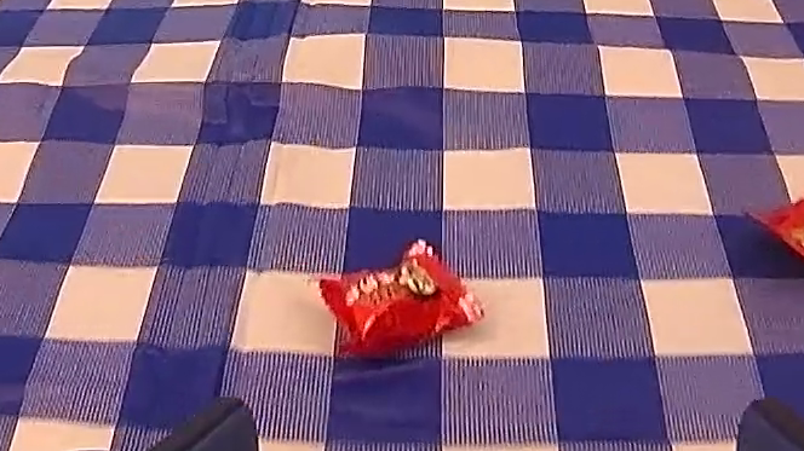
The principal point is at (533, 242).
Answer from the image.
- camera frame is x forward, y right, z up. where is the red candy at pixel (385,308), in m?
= [0.221, -0.028, -0.028]
